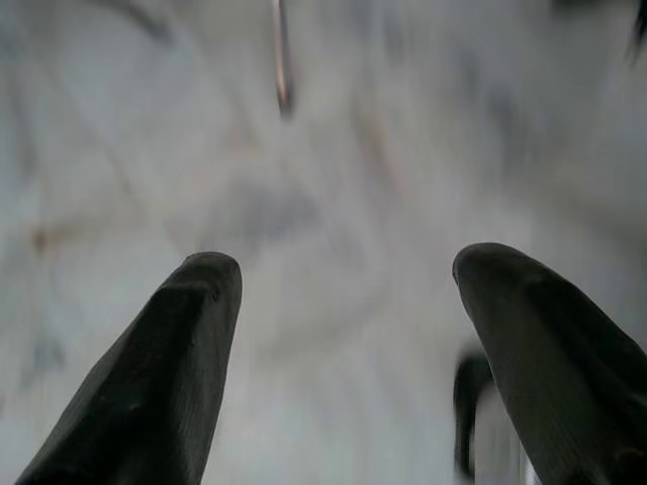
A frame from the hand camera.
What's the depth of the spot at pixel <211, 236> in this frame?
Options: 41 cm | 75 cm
75 cm
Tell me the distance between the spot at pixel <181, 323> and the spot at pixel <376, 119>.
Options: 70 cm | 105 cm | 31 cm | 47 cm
70 cm
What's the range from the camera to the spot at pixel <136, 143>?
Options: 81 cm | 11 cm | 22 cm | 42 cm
81 cm
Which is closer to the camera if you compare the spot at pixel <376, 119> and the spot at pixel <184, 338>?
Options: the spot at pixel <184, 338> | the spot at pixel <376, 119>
the spot at pixel <184, 338>
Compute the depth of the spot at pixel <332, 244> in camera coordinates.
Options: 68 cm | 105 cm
68 cm
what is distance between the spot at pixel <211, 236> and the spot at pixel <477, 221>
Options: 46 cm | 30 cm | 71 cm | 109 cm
46 cm
